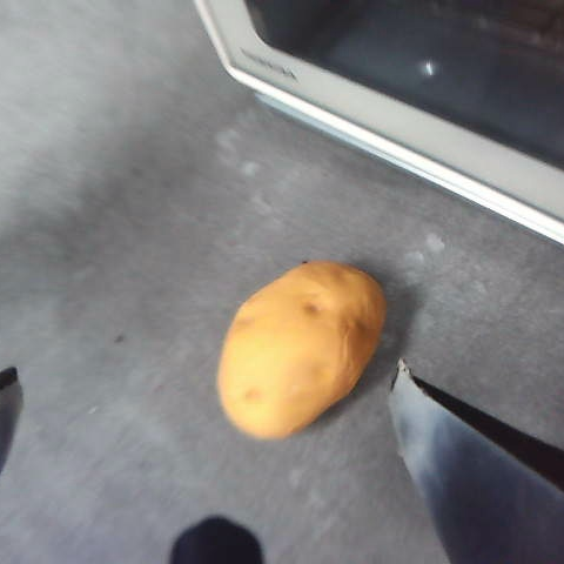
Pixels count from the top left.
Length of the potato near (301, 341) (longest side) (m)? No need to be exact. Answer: 0.09 meters
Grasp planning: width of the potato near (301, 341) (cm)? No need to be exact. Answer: 6 centimeters
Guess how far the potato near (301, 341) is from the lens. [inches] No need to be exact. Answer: 9 inches
